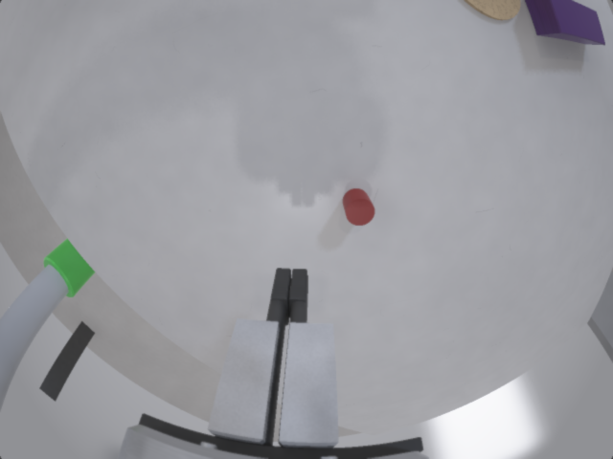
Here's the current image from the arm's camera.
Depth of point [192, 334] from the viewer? Looks like 29.4 cm.
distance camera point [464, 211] About 18.8 cm from the camera.
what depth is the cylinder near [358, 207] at About 16.7 cm.
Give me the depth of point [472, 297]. Looks like 24.5 cm.
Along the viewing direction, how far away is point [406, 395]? That's 40.1 cm.
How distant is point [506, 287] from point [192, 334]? 45.0 cm or so.
